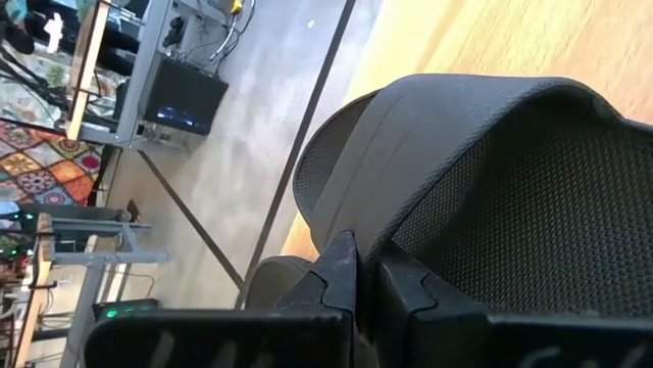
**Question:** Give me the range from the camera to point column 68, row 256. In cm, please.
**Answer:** approx. 223.4 cm

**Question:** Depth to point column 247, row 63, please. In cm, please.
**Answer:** approx. 232.2 cm

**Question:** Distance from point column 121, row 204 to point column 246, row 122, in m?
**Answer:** approx. 2.434 m

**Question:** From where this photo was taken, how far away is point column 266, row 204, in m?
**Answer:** approx. 1.918 m

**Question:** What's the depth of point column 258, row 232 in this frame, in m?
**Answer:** approx. 1.930 m

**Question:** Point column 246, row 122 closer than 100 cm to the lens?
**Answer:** no

